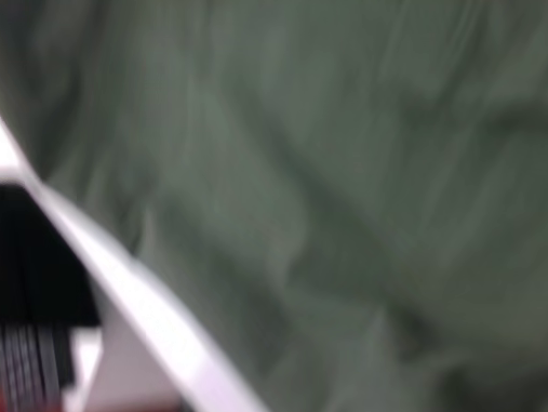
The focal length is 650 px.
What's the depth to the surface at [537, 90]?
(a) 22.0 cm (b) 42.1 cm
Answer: a
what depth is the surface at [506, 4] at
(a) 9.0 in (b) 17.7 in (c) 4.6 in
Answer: a
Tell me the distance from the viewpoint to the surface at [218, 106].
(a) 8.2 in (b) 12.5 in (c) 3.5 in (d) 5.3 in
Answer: b
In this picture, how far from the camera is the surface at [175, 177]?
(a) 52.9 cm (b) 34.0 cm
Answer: b
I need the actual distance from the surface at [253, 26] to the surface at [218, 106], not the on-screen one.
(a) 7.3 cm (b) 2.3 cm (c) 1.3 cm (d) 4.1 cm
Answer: d
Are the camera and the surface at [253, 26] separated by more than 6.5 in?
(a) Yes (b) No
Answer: a
